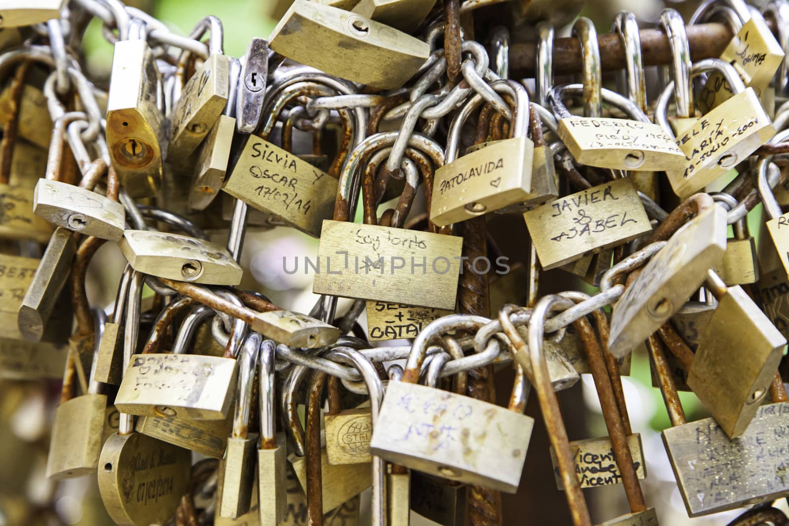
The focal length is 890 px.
(1) Not the length, the width: how wide is the rusty metal bar seen at x=615, y=51, in cm?
Solution: 1.1 centimeters
